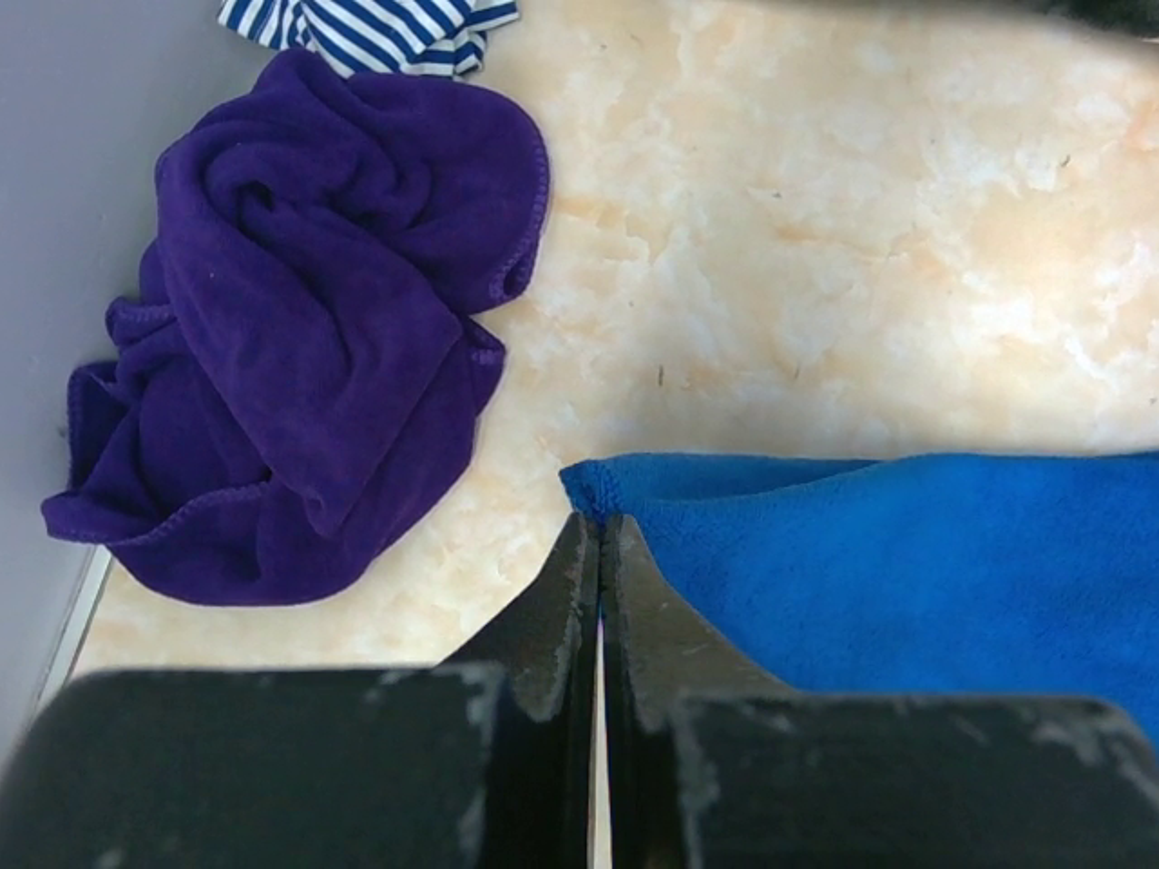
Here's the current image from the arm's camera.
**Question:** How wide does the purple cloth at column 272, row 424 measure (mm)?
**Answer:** Approximately 170mm.

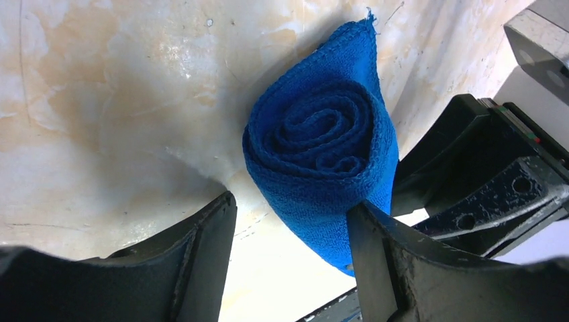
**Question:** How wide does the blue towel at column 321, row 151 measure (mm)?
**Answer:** Approximately 75mm.

